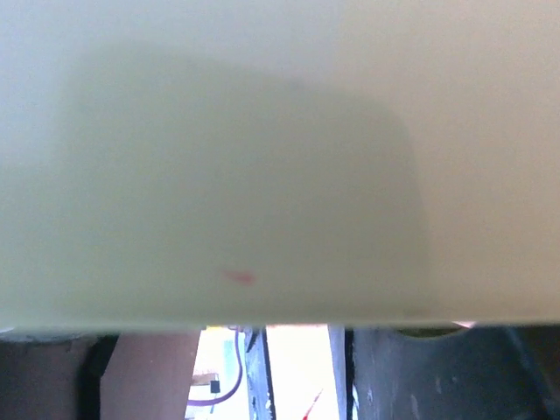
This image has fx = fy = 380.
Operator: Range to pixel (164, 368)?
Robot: approx. 8.9 cm
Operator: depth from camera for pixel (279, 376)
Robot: approx. 39.6 cm
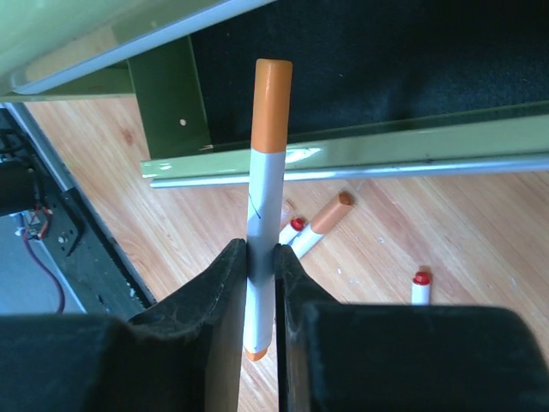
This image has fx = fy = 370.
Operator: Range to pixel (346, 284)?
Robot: approx. 25.8 cm
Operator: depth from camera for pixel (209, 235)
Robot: approx. 32.1 cm
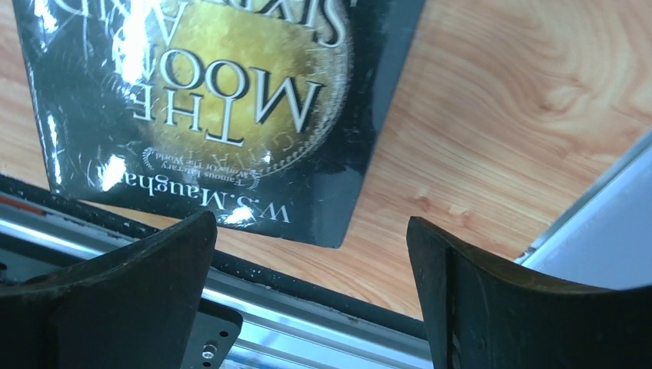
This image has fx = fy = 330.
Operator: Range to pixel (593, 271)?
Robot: approx. 22.3 cm
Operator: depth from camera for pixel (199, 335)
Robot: approx. 23.2 cm
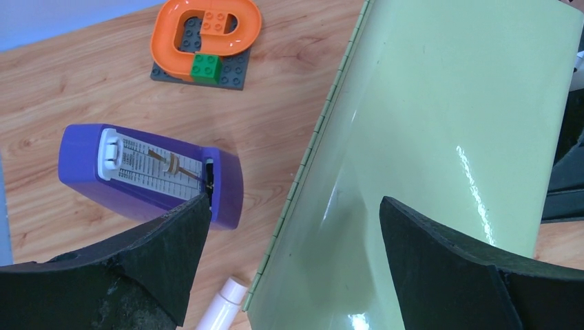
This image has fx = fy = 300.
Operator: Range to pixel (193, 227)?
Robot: approx. 12.7 cm
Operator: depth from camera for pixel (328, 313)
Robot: approx. 16.0 cm
